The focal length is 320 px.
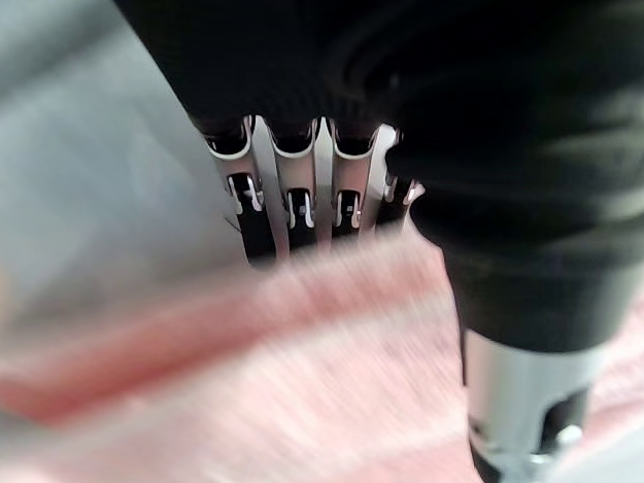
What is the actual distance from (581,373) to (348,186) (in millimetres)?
98

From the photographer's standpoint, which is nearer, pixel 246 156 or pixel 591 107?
pixel 591 107

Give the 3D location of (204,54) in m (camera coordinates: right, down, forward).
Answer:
(-0.025, -0.039, 0.071)

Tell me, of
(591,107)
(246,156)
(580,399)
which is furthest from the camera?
(246,156)

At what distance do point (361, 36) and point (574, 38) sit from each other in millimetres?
32

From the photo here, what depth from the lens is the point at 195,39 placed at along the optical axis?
7.0 cm

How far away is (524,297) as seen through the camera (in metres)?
0.063

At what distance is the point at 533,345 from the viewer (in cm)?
6.8

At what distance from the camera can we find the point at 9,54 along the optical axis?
0.148m

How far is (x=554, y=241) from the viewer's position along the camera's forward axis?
0.178 ft

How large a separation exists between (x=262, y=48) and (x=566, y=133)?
0.185 ft

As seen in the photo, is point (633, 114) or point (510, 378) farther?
point (510, 378)

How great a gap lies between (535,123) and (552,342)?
0.144 feet

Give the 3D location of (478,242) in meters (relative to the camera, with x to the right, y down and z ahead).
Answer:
(0.032, 0.000, 0.066)

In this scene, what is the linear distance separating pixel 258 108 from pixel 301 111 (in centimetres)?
1.1

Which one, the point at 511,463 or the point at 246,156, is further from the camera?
the point at 246,156

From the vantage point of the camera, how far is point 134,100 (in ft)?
0.517

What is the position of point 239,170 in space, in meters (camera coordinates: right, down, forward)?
(-0.032, -0.028, 0.130)

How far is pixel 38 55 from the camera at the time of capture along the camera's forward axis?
15.0 centimetres

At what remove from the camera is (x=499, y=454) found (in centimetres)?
8.6

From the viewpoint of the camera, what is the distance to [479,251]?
0.067m

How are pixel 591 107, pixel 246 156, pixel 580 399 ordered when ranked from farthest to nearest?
pixel 246 156, pixel 580 399, pixel 591 107
